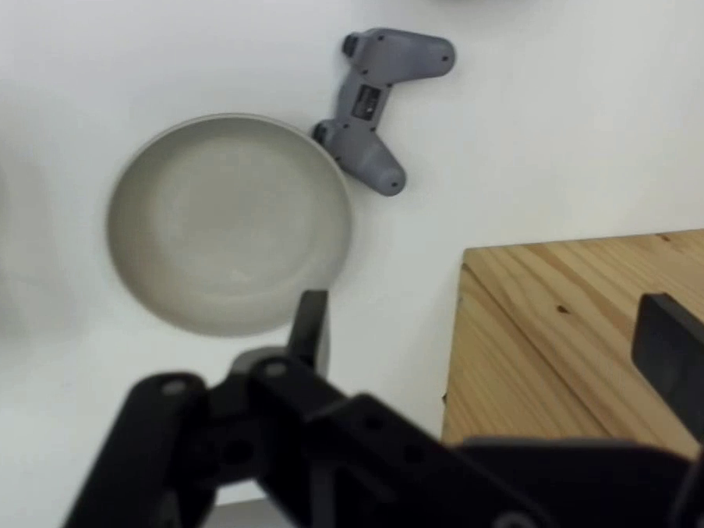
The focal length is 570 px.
Prompt: Would the light taupe-grey large bowl at pixel <228, 225> be cut away before the middle if you cropped the photo bit by bit from its left side?
Response: yes

Prompt: To set a cup down right next to the light taupe-grey large bowl at pixel <228, 225>, which side of the image should it go on, left or right?
Response: left

